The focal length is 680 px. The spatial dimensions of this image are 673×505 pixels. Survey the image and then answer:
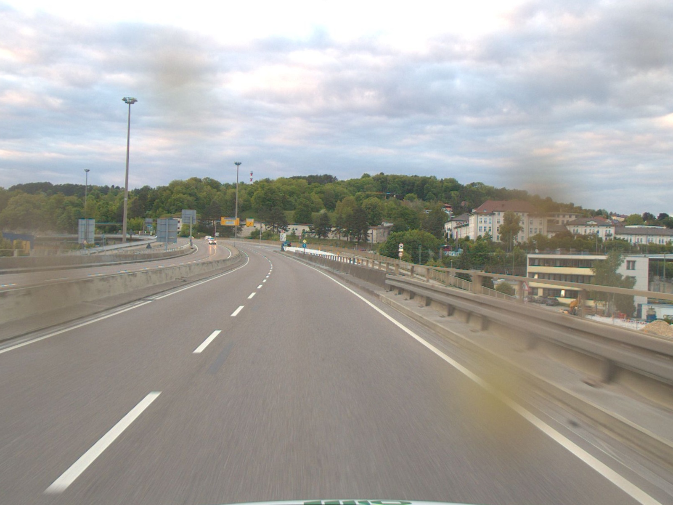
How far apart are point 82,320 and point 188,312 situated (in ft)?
9.60

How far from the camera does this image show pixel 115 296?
20.3 meters

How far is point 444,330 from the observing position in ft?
42.2

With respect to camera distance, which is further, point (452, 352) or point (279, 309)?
point (279, 309)

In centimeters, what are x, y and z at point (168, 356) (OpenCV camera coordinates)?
(-246, 145, 991)

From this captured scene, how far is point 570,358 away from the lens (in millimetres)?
8457

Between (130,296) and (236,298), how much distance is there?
10.8 ft

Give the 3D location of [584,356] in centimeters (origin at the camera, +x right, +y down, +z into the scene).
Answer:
(296, 118, 817)

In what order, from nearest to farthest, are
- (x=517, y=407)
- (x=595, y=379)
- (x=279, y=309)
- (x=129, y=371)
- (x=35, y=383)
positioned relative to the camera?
1. (x=517, y=407)
2. (x=595, y=379)
3. (x=35, y=383)
4. (x=129, y=371)
5. (x=279, y=309)

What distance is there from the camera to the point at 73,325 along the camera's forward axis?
545 inches

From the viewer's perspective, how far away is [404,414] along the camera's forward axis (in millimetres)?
6474

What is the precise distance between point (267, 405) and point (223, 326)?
716cm

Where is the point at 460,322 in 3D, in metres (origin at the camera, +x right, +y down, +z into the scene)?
(2.46, 1.32, 13.57)

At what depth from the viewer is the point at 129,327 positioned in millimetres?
13633

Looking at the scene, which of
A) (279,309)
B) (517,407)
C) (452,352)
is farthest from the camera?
(279,309)

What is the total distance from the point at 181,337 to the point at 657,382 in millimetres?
7997

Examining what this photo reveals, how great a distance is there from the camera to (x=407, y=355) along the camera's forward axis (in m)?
10.2

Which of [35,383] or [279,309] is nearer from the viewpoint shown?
[35,383]

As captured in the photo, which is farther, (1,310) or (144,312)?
(144,312)

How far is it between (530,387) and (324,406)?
2.60 meters

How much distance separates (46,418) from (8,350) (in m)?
4.75

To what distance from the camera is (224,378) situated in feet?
27.0

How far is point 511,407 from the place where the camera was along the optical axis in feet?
22.4
